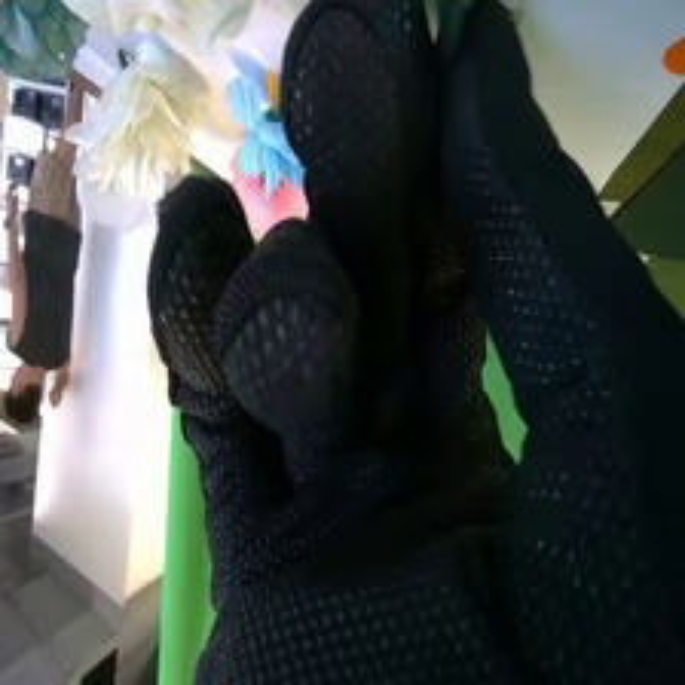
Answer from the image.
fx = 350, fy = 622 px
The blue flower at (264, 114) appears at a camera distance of 0.15 metres.
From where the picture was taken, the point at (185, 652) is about 0.91 metres away.
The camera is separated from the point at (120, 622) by 2.87 metres.
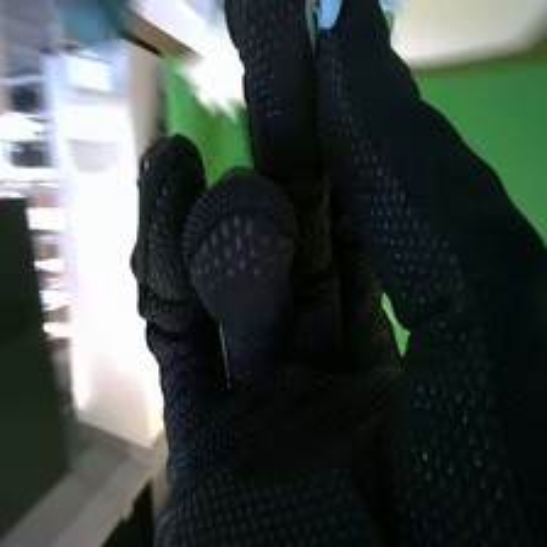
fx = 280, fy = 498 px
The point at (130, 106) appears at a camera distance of 2.66 metres.
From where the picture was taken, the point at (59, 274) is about 3.15 metres away.
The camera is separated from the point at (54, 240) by 3.11 metres.
